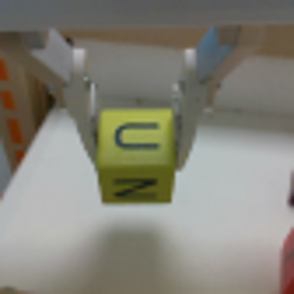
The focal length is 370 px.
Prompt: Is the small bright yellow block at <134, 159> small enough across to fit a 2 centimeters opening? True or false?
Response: false

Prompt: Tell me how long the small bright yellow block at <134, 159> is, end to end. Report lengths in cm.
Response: 5.6 centimeters

